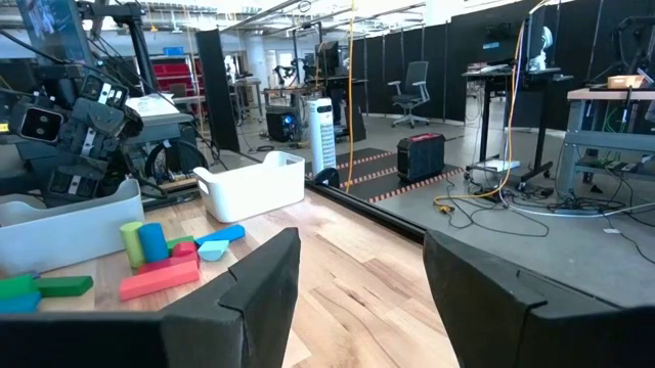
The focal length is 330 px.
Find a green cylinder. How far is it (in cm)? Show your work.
Location: (128, 229)
Endpoints: (131, 222), (133, 268)
Size in the image = sqrt((133 - 131)**2 + (268 - 222)**2) = 46 px
Physical size ~ 6.7 cm
Distance from the camera = focal length * physical size / size in the image = 330 * 6.7 / 46 = 48.1 cm
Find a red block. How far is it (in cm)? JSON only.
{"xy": [139, 285], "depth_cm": 40.5}
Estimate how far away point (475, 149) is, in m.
4.159
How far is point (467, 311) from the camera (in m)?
0.082
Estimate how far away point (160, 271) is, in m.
0.431
